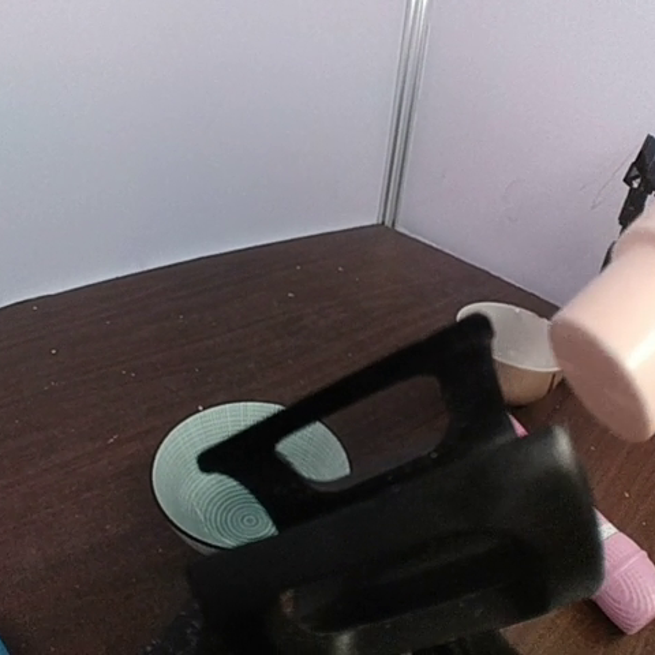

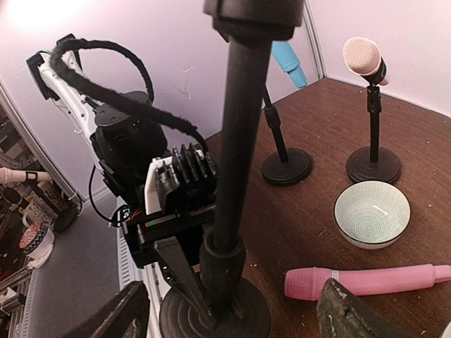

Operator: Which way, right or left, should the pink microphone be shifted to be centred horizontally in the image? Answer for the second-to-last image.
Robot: left
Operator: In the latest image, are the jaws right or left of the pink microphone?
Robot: left
